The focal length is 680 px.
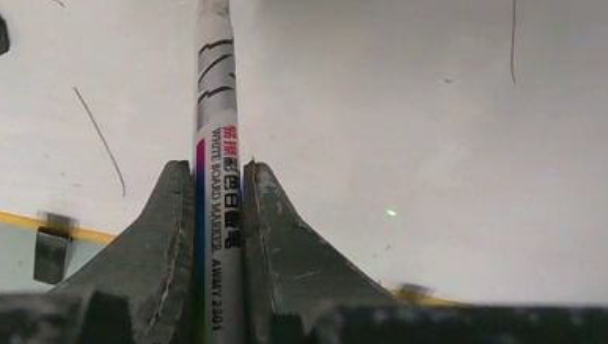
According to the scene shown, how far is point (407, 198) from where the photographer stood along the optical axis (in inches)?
9.85

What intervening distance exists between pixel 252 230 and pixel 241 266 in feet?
0.043

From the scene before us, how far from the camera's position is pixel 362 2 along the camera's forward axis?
7.45 inches

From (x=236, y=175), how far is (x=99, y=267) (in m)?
0.044

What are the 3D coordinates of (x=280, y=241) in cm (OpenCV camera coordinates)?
(-0.4, 1.0, 9.8)

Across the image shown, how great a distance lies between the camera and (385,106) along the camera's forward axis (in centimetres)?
21.8

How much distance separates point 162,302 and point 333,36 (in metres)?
0.137

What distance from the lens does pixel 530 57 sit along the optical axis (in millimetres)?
200

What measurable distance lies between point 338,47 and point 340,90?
0.66 inches

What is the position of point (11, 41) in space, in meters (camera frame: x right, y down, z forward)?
(-0.093, -0.041, 0.204)

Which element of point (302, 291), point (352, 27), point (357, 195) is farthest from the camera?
point (357, 195)

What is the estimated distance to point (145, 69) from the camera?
0.212m

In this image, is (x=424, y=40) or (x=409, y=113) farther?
(x=409, y=113)

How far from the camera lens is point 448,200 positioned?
249 mm

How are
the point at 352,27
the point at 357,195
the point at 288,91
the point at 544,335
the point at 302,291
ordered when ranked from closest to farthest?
the point at 544,335
the point at 302,291
the point at 352,27
the point at 288,91
the point at 357,195

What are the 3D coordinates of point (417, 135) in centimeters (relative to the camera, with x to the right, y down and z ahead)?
(3.6, -1.2, 22.7)

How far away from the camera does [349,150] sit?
234 millimetres

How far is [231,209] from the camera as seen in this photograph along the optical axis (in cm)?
11.6

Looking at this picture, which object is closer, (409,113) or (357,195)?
(409,113)

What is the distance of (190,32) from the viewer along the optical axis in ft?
0.656

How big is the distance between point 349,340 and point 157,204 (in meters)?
0.080

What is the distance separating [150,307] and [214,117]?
70 mm

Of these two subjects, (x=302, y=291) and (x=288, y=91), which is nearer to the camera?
(x=302, y=291)
